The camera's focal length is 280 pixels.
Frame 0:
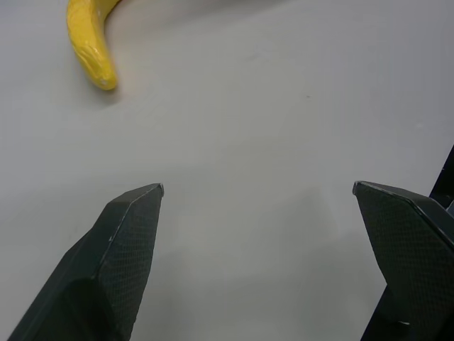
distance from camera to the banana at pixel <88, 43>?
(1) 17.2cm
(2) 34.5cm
1
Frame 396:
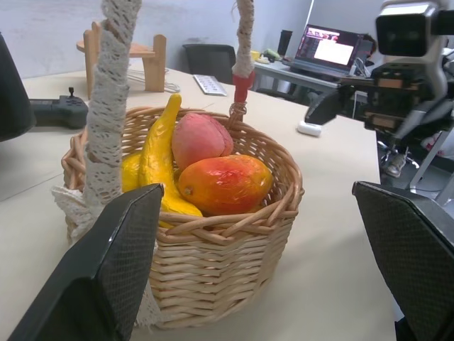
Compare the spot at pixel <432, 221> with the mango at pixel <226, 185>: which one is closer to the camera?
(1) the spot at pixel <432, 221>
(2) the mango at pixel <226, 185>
1
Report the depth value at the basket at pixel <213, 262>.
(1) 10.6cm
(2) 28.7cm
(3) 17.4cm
3
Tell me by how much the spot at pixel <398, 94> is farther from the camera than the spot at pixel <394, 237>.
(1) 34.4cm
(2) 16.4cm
2
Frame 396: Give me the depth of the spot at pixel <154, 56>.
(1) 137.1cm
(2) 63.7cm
2
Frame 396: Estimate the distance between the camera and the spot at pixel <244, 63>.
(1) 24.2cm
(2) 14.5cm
1
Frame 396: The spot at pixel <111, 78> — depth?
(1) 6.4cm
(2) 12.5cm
2
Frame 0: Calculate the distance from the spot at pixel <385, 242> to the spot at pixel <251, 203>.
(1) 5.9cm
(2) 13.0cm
1
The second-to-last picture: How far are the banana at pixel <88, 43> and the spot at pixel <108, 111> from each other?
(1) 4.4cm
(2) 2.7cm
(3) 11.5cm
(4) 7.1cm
1
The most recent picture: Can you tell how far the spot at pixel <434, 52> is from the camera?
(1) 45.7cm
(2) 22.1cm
2
